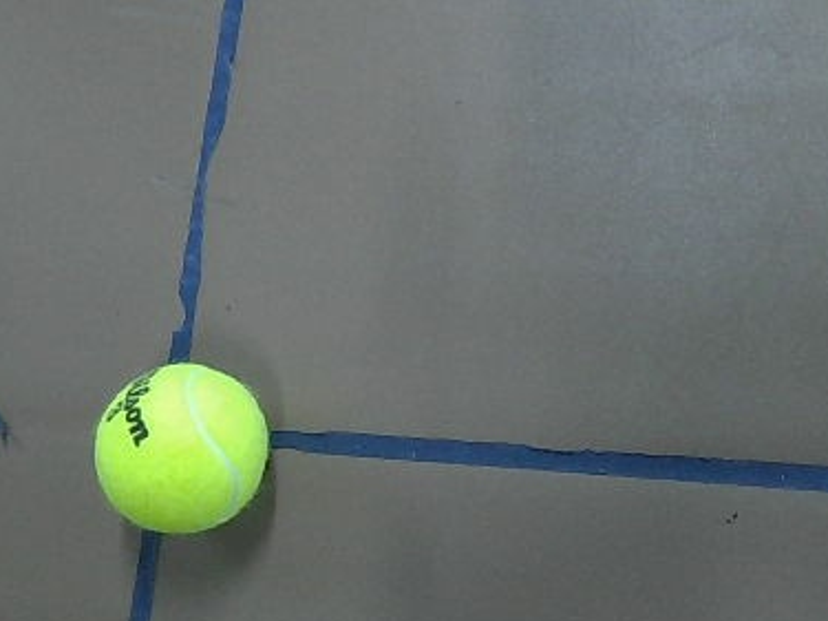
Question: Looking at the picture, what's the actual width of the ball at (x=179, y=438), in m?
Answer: Just about 0.066 metres.

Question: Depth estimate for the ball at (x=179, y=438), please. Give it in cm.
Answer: Maybe 38.7 centimetres.

